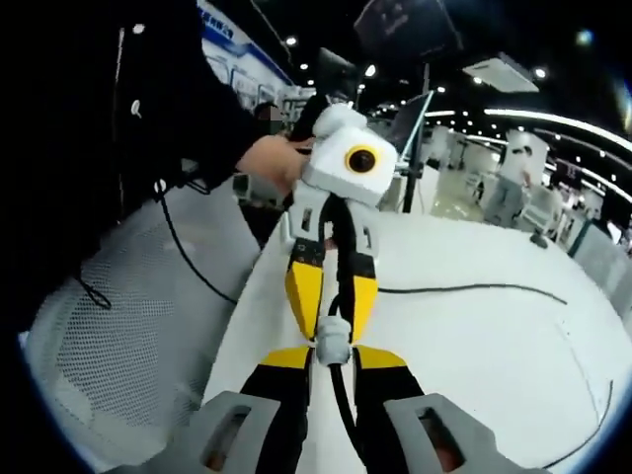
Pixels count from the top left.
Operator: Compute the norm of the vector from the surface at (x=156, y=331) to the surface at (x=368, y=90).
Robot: ~5.41 m
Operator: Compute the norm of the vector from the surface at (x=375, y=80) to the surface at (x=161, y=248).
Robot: ~5.28 m
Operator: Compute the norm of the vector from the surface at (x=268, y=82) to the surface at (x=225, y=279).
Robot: ~3.96 m
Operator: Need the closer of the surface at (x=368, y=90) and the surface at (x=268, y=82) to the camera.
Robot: the surface at (x=268, y=82)
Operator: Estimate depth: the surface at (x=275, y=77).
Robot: ~2.95 m
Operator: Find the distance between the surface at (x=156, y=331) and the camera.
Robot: ~0.15 m
